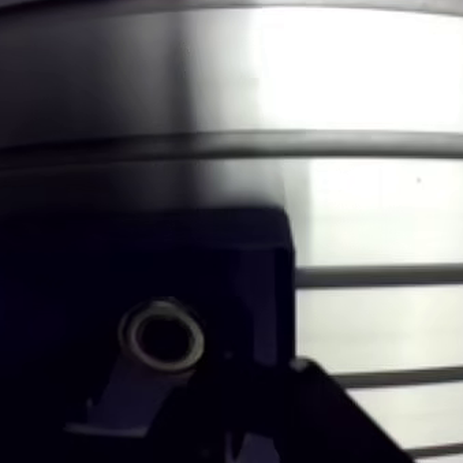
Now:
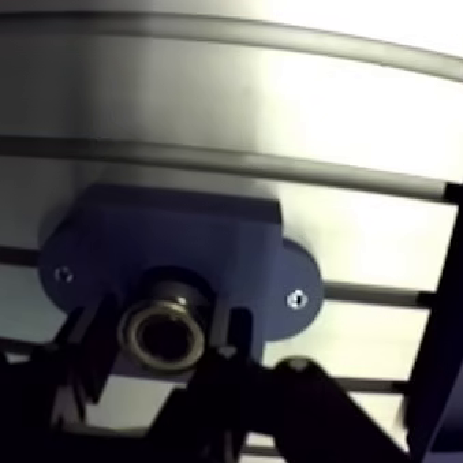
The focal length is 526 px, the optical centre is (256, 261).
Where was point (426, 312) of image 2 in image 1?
hidden
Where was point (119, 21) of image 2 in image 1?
out of view
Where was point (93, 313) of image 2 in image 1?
moved
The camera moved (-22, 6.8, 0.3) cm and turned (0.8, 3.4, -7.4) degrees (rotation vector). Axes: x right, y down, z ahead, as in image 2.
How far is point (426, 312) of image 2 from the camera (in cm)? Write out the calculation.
Match in image 1: hidden, so can't triangulate
Estimated depth ≈ 22.6 cm
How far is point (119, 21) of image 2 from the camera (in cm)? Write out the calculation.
Match in image 1: out of view, so can't triangulate
Estimated depth ≈ 17.8 cm
